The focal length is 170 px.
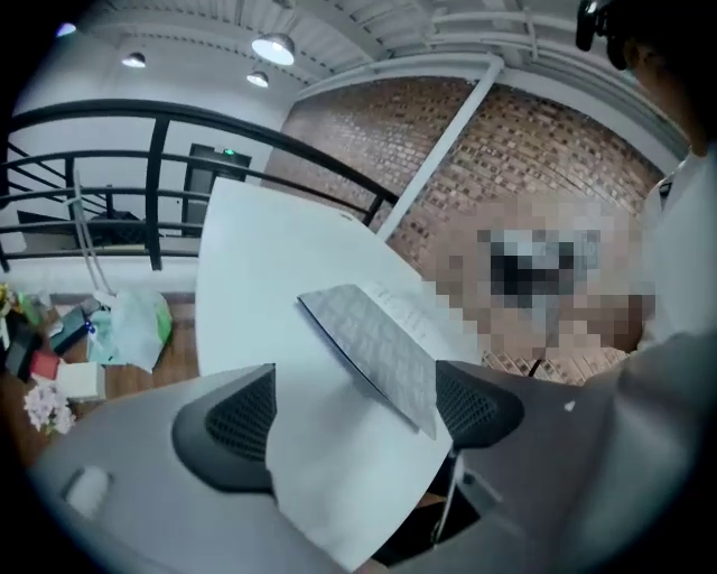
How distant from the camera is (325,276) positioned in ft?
1.00

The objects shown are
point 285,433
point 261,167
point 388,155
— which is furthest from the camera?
point 261,167

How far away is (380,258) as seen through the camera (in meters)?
0.52

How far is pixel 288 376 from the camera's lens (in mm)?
147

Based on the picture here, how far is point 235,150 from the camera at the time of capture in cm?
363.2

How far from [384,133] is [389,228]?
1.15m

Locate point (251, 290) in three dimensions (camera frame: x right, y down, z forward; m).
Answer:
(-0.140, 0.008, 0.198)

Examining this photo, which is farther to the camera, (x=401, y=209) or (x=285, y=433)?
(x=401, y=209)

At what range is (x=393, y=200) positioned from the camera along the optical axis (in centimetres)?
131.6

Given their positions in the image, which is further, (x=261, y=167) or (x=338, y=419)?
(x=261, y=167)

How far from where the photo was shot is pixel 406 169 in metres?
1.29

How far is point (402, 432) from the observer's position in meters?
0.15

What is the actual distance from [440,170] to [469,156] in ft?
0.80

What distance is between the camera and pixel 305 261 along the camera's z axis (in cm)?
30.8

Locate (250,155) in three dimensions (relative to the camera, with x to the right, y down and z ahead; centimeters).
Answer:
(-343.6, -408.7, 401.6)

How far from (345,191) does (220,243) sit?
189.5cm

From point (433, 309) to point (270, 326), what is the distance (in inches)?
15.50
